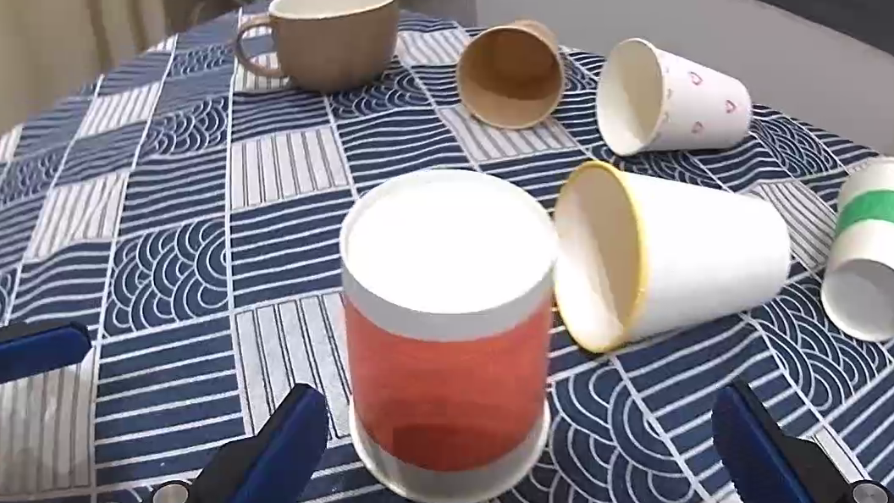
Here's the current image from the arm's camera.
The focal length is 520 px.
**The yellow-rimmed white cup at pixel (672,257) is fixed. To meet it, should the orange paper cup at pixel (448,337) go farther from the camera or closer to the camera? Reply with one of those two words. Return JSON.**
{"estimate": "farther"}

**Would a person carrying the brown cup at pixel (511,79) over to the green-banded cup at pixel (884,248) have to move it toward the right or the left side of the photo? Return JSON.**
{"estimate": "right"}

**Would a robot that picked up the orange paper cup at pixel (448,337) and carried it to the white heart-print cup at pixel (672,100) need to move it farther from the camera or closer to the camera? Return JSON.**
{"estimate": "farther"}

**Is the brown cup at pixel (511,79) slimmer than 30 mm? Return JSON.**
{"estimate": false}

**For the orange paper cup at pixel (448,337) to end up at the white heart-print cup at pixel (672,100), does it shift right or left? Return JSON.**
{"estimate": "right"}

